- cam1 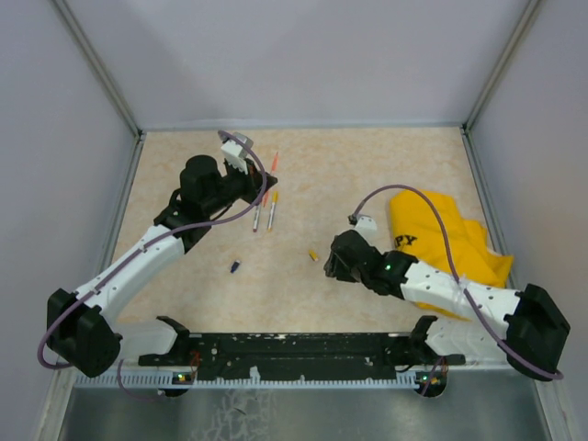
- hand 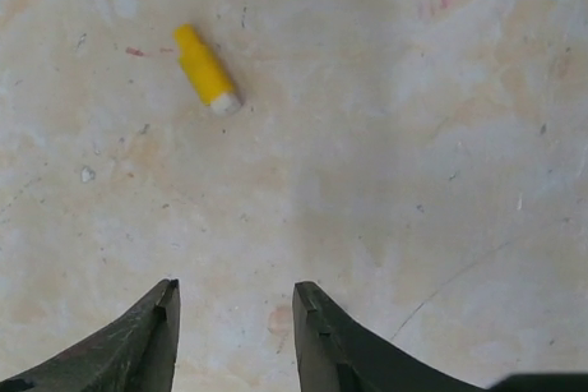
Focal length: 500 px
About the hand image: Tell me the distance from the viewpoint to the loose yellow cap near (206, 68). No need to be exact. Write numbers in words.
twenty-one centimetres

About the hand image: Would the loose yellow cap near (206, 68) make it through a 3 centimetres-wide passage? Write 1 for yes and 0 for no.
1

